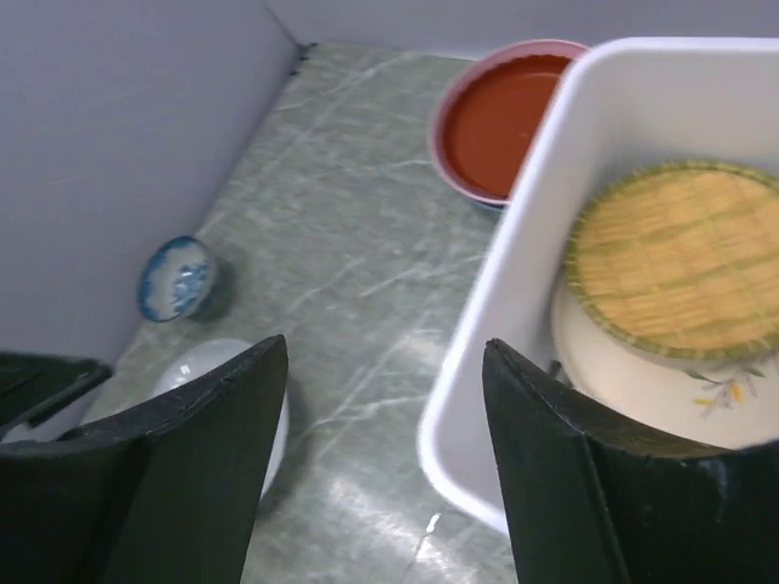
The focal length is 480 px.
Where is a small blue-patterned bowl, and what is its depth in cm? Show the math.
Location: (179, 274)
Edges: (150, 319), (201, 244)
Apparent size = √((201 - 150)² + (319 - 244)²) = 91 px
Physical size ≈ 11.7 cm
Distance from the camera = focal length · physical size / apparent size = 480 · 11.7 / 91 = 61.7 cm
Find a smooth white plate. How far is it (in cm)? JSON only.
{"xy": [723, 406], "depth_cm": 33.3}
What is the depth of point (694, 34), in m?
0.446
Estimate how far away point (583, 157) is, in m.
0.393
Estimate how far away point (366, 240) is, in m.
0.584
